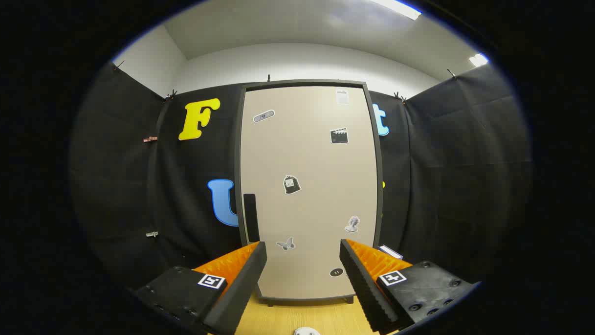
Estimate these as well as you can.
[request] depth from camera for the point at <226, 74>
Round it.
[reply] 34in
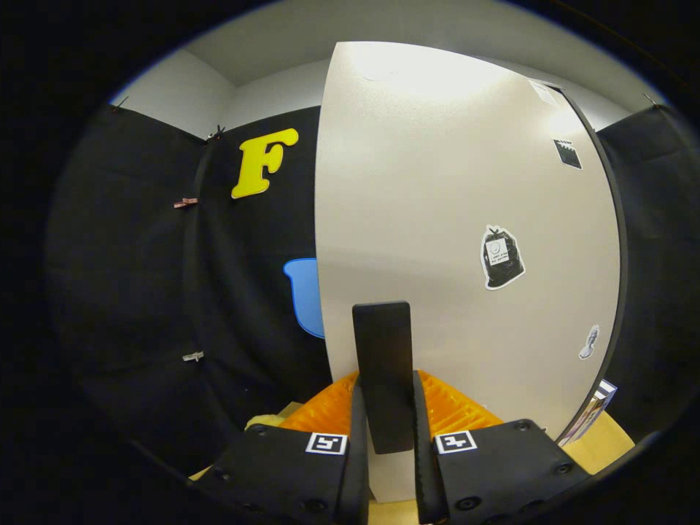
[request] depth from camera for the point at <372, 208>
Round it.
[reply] 6in
